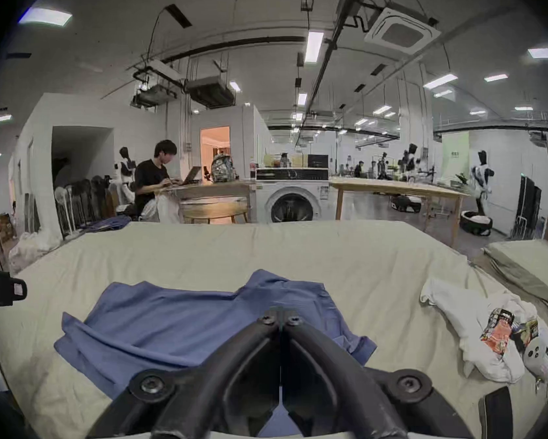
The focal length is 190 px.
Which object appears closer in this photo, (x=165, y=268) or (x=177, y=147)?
(x=165, y=268)

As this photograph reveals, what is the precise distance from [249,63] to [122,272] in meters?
8.027

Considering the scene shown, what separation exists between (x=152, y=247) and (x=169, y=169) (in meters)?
5.998

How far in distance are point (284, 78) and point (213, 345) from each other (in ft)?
29.850

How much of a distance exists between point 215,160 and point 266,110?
24.792ft

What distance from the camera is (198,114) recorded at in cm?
577.2

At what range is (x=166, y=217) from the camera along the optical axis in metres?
1.548

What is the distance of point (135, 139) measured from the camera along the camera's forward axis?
4149mm

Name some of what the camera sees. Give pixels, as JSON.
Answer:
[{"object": "white printed garment", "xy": [476, 329]}]

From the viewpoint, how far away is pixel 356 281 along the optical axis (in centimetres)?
44.5

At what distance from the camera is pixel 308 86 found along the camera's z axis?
7.070m

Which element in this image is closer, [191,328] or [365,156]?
[191,328]

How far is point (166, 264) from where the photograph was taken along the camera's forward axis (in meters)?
0.548

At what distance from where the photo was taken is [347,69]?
566.0 centimetres

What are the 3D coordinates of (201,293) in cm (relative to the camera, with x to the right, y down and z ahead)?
(-17.5, 17.4, 40.0)

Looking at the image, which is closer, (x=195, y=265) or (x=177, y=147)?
(x=195, y=265)

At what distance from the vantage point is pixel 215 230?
0.869 meters

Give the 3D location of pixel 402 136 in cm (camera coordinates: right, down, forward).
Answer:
(452.1, -301.8, 518.4)
